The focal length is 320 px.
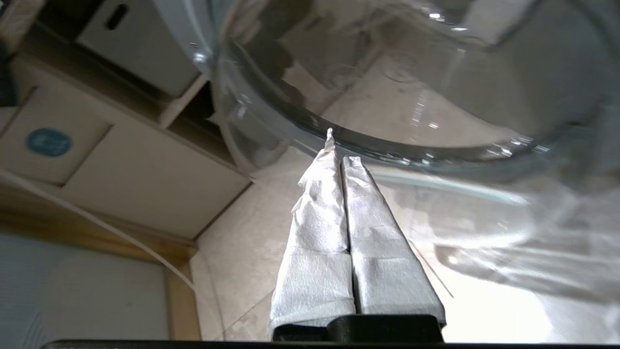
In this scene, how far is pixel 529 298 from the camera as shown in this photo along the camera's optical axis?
2.039 ft

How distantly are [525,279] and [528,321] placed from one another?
3.19 inches

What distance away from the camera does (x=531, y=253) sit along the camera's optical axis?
646 mm

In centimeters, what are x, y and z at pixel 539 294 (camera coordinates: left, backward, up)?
(-46.3, -61.5, -23.8)

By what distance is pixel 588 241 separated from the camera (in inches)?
23.57

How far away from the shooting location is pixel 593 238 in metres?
0.596

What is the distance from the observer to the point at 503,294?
65.1 centimetres

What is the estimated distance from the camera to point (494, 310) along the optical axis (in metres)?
0.650

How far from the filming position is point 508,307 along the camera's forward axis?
2.092 ft

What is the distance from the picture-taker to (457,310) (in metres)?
0.694

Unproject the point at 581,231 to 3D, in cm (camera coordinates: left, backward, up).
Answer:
(-54.2, -61.0, -11.2)

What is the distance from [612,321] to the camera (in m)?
0.542

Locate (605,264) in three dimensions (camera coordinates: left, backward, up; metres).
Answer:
(-0.554, -0.572, -0.167)
